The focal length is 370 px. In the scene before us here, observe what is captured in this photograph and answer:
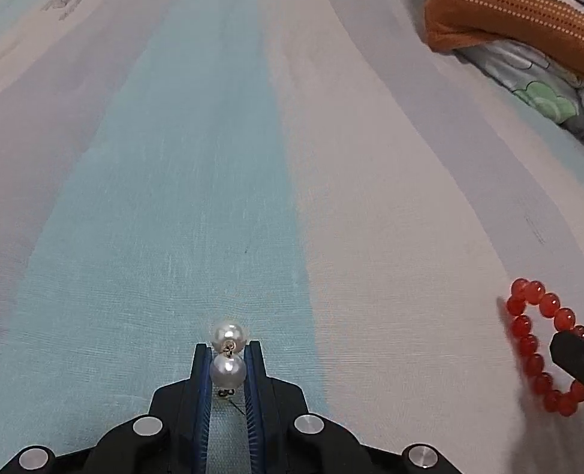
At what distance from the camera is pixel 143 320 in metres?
0.150

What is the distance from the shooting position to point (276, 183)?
9.30 inches

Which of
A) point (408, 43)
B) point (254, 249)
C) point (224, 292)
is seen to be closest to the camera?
point (224, 292)

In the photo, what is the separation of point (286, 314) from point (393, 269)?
2.83 inches

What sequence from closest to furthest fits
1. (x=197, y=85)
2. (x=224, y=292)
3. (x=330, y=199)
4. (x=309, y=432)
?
(x=309, y=432) → (x=224, y=292) → (x=330, y=199) → (x=197, y=85)

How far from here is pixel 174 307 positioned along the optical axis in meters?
0.159

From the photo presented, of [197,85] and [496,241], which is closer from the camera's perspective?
[496,241]

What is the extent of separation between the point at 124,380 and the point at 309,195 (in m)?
0.155

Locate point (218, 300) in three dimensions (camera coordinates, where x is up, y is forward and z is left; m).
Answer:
(-0.029, 0.167, 0.034)

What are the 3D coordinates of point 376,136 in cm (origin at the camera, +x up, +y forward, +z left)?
(8.8, 31.2, -7.6)

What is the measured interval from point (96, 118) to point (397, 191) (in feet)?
0.786

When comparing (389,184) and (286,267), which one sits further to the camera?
(389,184)

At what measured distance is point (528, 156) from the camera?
0.393 m

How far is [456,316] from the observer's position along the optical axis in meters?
0.190

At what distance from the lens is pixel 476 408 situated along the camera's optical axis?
0.154 m

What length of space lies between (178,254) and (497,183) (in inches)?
11.66

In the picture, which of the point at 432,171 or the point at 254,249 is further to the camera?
the point at 432,171

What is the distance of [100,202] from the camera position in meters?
0.195

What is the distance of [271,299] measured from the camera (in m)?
0.173

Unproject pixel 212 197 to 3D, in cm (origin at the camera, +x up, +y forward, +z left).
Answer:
(2.4, 21.5, 4.7)

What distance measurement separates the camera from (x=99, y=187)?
0.204m

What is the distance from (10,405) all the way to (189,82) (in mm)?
308

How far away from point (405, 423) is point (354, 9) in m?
0.745
